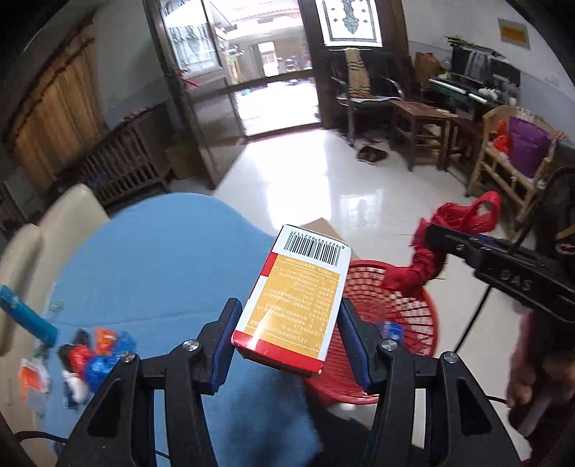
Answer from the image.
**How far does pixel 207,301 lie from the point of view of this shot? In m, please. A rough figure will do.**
0.31 m

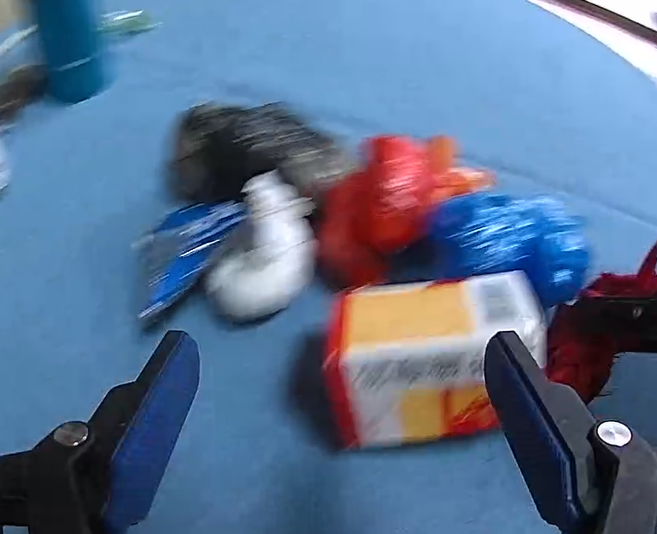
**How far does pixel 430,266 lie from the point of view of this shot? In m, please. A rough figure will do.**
0.27 m

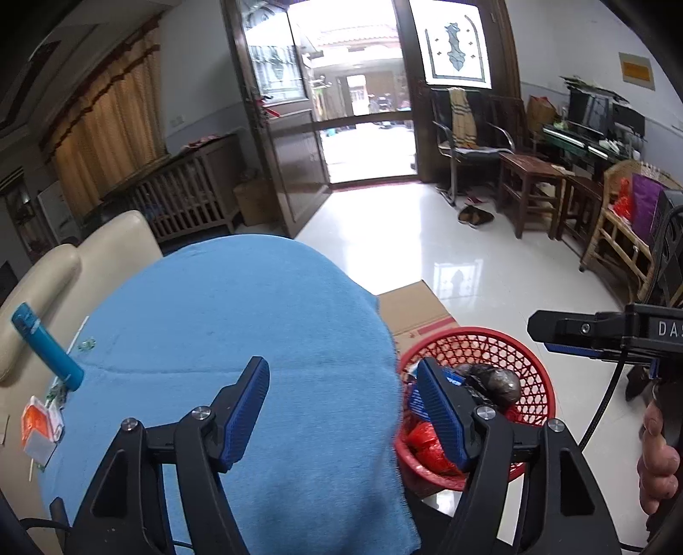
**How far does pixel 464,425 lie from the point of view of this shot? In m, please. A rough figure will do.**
0.07 m

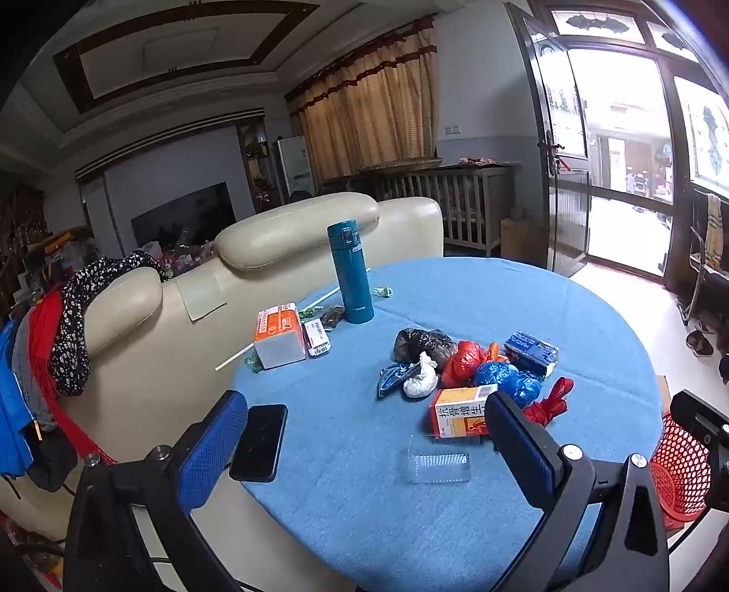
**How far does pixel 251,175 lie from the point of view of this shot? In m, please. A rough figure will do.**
4.03 m

